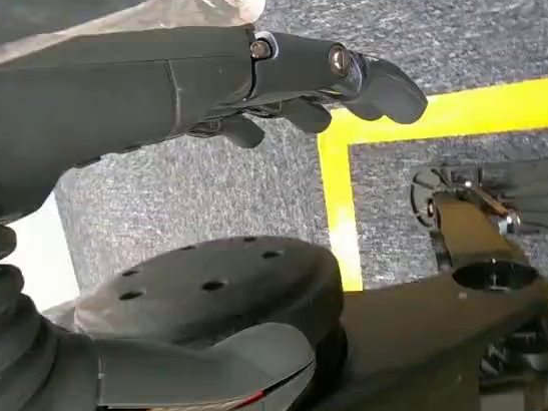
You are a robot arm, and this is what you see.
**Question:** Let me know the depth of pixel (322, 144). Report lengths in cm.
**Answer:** 80.0 cm.

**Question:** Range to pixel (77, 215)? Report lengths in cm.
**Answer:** Looks like 161.8 cm.

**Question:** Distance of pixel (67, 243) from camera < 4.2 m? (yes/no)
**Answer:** yes

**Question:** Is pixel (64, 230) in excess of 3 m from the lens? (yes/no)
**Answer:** no

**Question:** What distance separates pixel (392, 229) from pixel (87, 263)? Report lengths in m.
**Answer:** Straight line: 1.309 m.

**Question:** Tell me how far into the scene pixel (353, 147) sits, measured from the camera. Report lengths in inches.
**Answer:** About 29.8 in from the camera.

